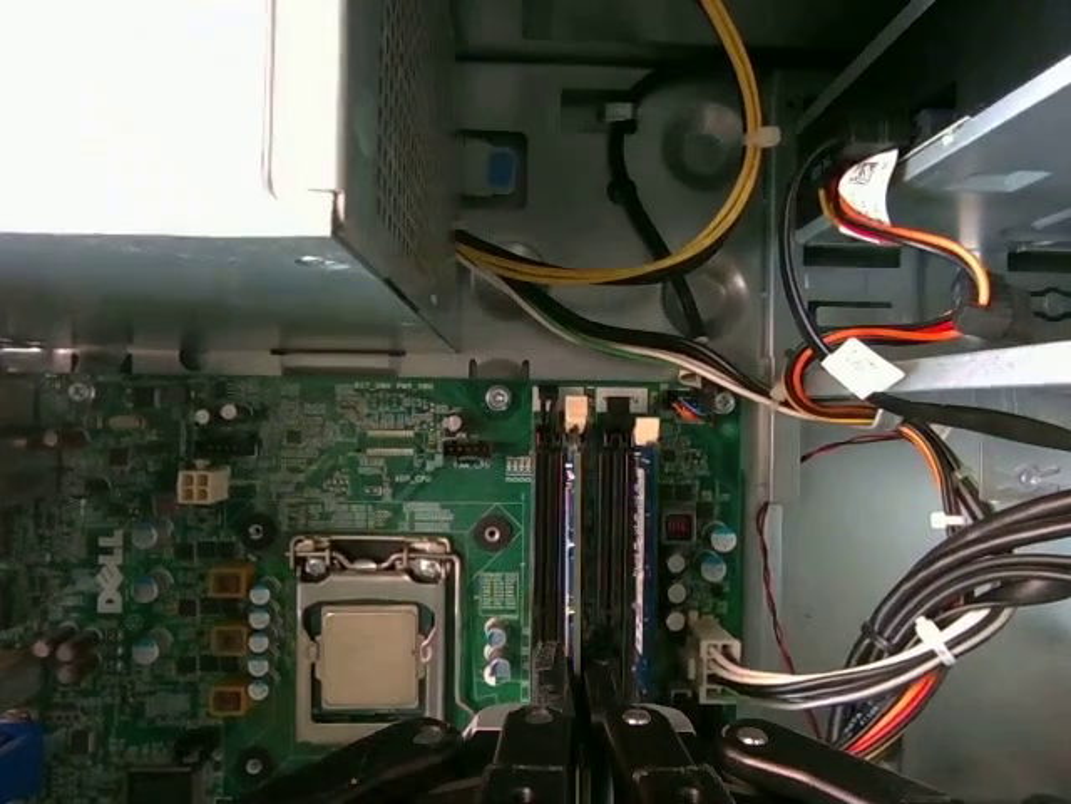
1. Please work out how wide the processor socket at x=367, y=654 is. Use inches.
around 1.3 inches
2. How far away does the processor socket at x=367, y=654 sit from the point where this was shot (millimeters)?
around 206 millimeters
